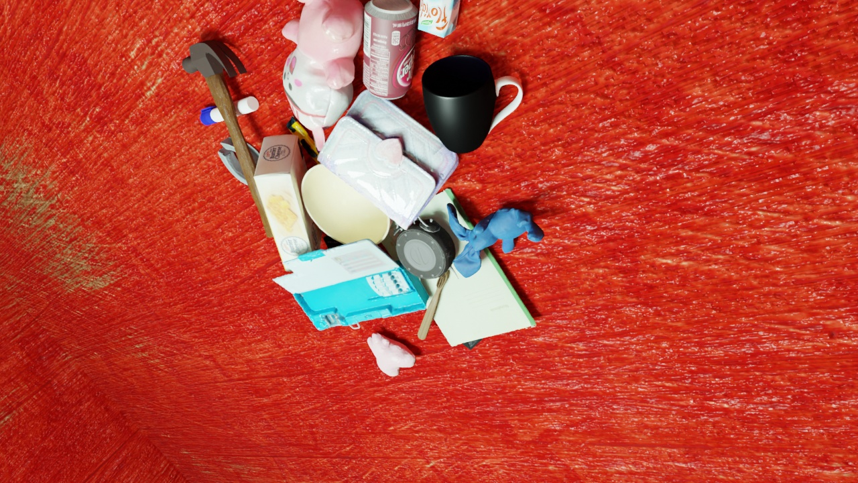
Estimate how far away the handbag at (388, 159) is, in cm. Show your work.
Endpoints: (339, 120), (434, 195)
True size ≈ 16.3 cm
Size in the image = √((434 - 339)² + (195 - 120)²) = 121 px
Focal length ≈ 620 px
Depth = focal length · true size / size in the image = 620 · 16.3 / 121 = 83.5 cm
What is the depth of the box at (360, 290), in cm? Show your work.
Endpoints: (274, 279), (428, 297)
True size ≈ 25.5 cm
Size in the image = √((428 - 274)² + (297 - 279)²) = 155 px
Depth = focal length · true size / size in the image = 620 · 25.5 / 155 = 102.0 cm
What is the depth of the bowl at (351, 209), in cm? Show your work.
Endpoints: (302, 179), (384, 240)
True size ≈ 15.5 cm
Size in the image = √((384 - 302)² + (240 - 179)²) = 102 px
Depth = focal length · true size / size in the image = 620 · 15.5 / 102 = 94.2 cm
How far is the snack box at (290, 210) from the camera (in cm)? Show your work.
Endpoints: (268, 136), (304, 253)
True size ≈ 19.7 cm
Size in the image = √((304 - 268)² + (253 - 136)²) = 122 px
Depth = focal length · true size / size in the image = 620 · 19.7 / 122 = 100.1 cm
